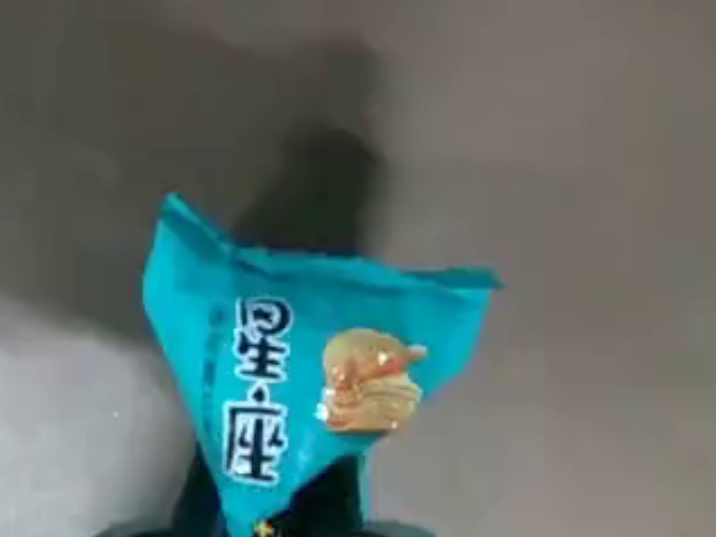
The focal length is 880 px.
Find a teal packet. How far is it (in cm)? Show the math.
Position in the image: (304, 356)
Endpoints: (261, 525), (326, 256)
Span in pixels = √((326 - 261)² + (525 - 256)²) = 277 px
Actual span ≈ 3.9 cm
Distance from the camera = focal length × actual span / span in pixels = 880 × 3.9 / 277 = 12.4 cm
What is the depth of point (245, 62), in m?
0.17
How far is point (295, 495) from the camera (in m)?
0.12
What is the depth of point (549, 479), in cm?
21.0
